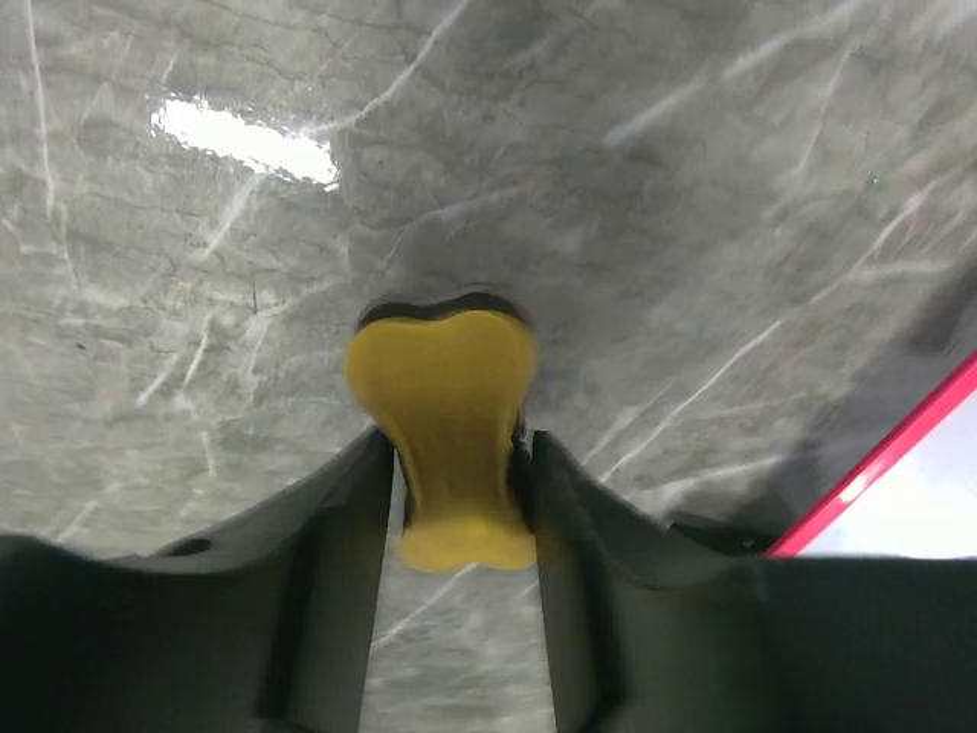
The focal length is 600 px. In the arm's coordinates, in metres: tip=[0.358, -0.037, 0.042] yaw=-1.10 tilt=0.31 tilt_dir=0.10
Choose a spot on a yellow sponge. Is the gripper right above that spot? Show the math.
Yellow sponge: pixel (440, 374)
Where the gripper would land: (462, 441)
Error right in the picture ≈ -0.004 m
Error up in the picture ≈ 0.020 m
Picture right, in the arm's axes = (cos(yaw), sin(yaw)) = (cos(-1.10), sin(-1.10)) = (0.454, -0.891)
Picture up, in the arm's axes = (-sin(yaw), cos(yaw)) = (0.891, 0.454)
Move = error right · picture right + error up · picture up = -0.004 · (0.454, -0.891) + 0.020 · (0.891, 0.454) = (0.016, 0.013) m
Goal = tip + move = (0.358, -0.037) + (0.016, 0.013) = (0.374, -0.024) m
Length of the move = √(0.016² + 0.013²) = 0.021 m
Lined up (within 0.02 m)? 0.021 ≥ 0.02, so no
